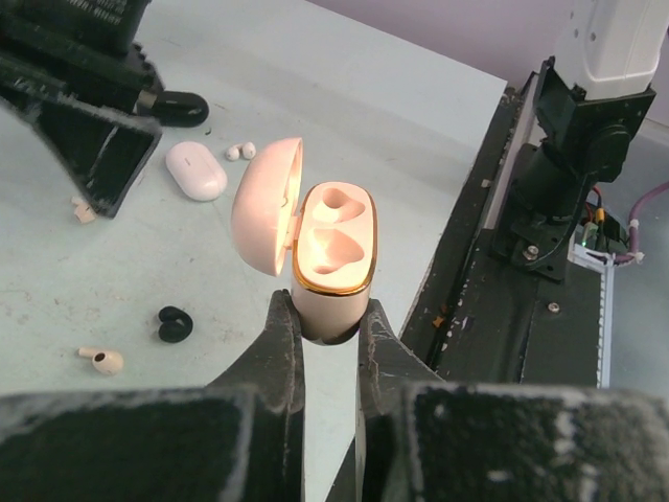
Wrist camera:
[request] How far away does the point at (125,113) sit from the point where this was shot? Measure in centimetres. Leave out the unit.
[reply] 25.5
[request] How much is the distance from the point at (294,73) to the point at (179,319)? Measure in centimetres. Leave out the unit.
[reply] 36.3
[request] Of the point at (62,127) and the point at (190,174), which sits deeper in the scene?
[reply] point at (190,174)
[request] Can you tell if the point at (179,319) is closer to the camera than the point at (128,209)? Write 1 for yes and 0 for no.
[reply] 1
